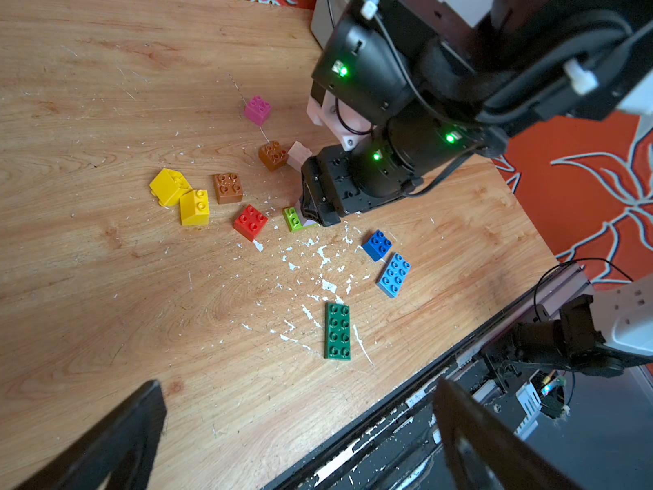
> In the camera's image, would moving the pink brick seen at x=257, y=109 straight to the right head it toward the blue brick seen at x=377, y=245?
yes
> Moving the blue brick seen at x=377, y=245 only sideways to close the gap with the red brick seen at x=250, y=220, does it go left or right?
left
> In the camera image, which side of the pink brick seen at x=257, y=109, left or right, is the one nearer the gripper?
right
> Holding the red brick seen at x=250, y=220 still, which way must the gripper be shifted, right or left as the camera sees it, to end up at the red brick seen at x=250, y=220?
left
